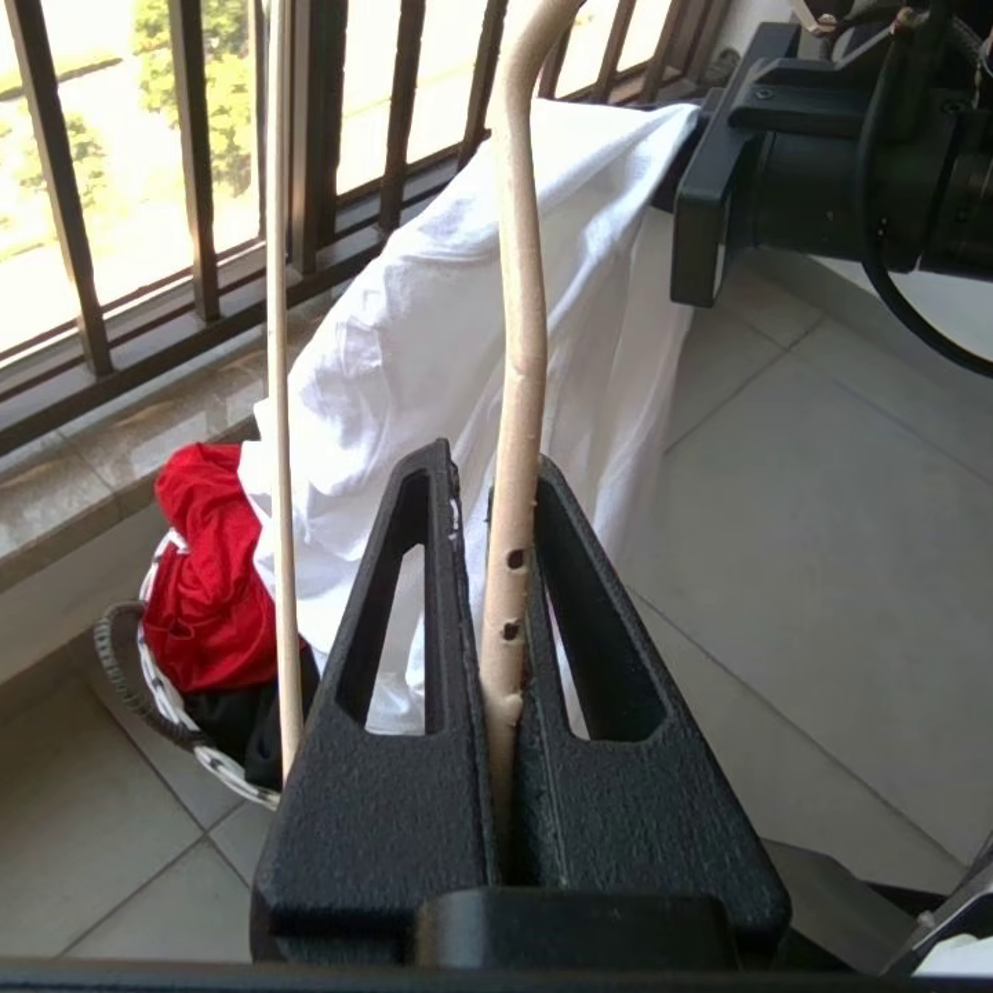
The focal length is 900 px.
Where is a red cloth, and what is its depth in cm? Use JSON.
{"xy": [210, 608], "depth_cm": 70.1}
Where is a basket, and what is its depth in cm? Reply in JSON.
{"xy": [229, 774], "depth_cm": 64.8}
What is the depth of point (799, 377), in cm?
144.5
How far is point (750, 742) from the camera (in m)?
1.067
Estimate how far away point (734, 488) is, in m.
1.293
